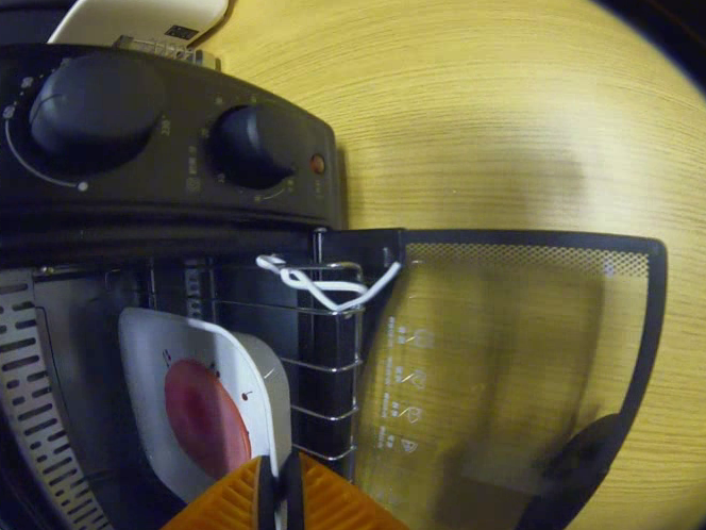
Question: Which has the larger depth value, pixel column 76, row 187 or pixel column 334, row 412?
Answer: pixel column 334, row 412

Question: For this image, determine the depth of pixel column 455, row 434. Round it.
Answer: 17 centimetres

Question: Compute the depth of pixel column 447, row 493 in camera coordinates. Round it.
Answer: 17 centimetres

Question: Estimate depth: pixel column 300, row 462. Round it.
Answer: 12 centimetres

